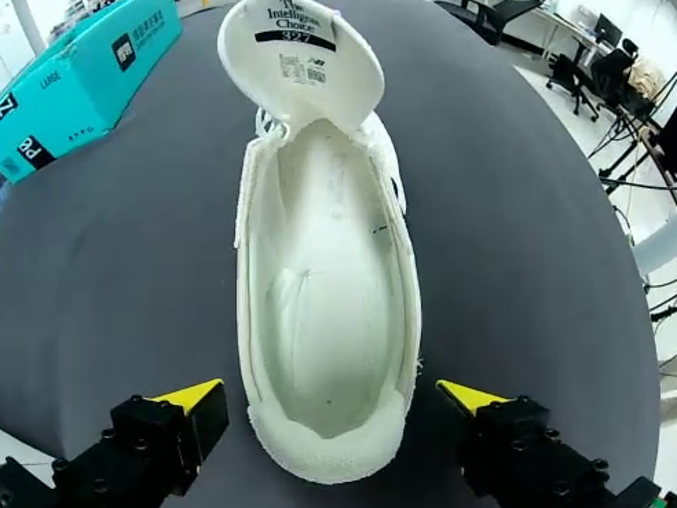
how far away is the spot at (185, 209) from the camera in this shot
A rough figure will do. Tell me briefly.
227 millimetres.

Which is at less depth: the spot at (434, 139) or the spot at (288, 500)? Answer in a sentence.
The spot at (288, 500) is the nearer one.

Check: the spot at (441, 208) nearer than 400 millimetres to camera?
Yes

What's the distance from my viewpoint to the spot at (135, 119)? A rough figure will do. Tell me briefly.
Maybe 292 millimetres.

The spot at (101, 251) and the spot at (295, 40): which is further from the camera? Answer in a sentence.
The spot at (101, 251) is further.

Next, the distance between the spot at (135, 119) and the spot at (288, 500). A rough figure will do. Answer in a sentence.
It's about 452 millimetres.

Give the 3D distance separating the spot at (185, 209) and the spot at (295, 40). A rough figure will do. Answer in a sentence.
The distance is about 181 millimetres.

Distance from the spot at (441, 208) to the spot at (434, 139)? A rough figure will do. Tell me briefly.
Looks like 89 millimetres.

